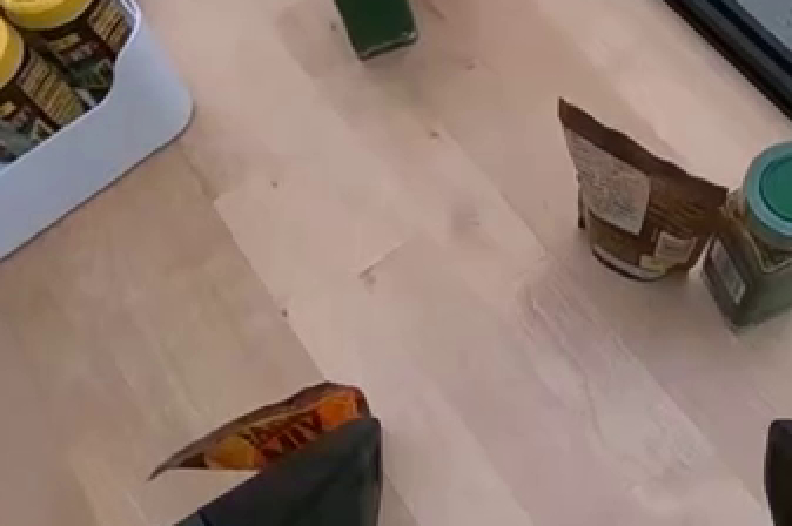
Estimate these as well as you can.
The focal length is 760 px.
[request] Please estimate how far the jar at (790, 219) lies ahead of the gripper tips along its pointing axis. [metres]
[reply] 0.203 meters
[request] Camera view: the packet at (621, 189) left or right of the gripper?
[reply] right
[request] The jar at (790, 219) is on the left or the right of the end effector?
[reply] right
